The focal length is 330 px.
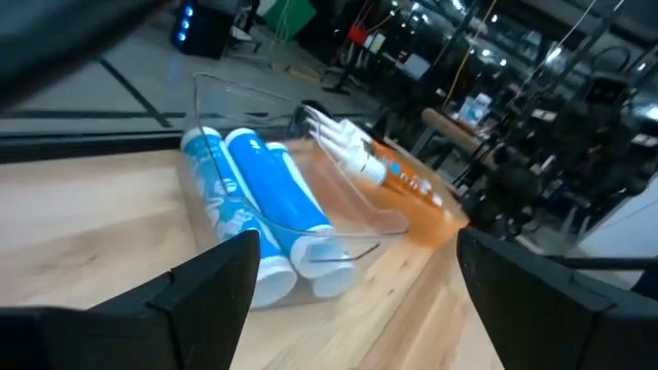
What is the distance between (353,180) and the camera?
47.5 centimetres

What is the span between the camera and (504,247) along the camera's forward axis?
8.8 cm

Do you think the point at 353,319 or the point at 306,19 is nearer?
the point at 353,319

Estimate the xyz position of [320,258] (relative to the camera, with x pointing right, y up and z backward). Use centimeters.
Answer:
(-1.0, -6.0, -28.7)

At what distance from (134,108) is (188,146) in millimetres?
1905

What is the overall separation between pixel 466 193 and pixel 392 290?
45.7 cm

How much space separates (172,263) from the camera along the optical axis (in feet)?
0.935

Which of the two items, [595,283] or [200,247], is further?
[200,247]

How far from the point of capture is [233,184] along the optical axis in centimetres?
33.4

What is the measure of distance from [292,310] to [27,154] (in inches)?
10.90

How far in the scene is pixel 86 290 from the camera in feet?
0.765

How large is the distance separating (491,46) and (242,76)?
240.5 centimetres

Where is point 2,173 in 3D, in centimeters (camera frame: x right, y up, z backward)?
(-27.5, 1.3, -27.5)

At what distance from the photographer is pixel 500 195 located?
2.321 feet

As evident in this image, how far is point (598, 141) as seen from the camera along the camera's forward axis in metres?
0.519

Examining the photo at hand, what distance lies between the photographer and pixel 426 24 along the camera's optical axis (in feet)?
10.913

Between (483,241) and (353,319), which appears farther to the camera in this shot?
(353,319)
